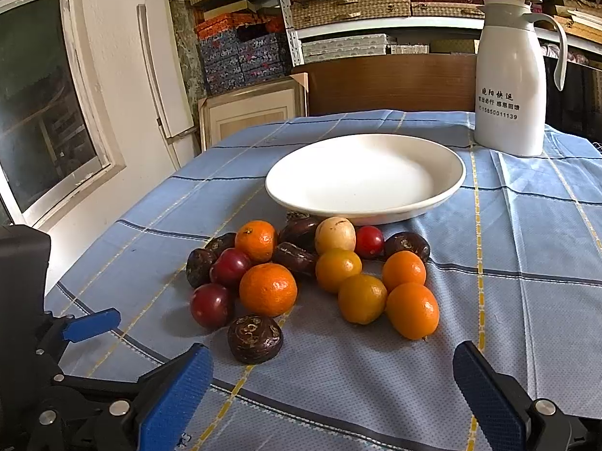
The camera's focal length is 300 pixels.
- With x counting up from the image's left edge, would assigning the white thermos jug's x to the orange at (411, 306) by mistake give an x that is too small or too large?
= too large
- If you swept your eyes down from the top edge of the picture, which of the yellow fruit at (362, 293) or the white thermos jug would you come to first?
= the white thermos jug
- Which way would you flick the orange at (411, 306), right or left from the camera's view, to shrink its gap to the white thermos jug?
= right
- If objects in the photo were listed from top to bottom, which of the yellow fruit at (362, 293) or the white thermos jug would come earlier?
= the white thermos jug
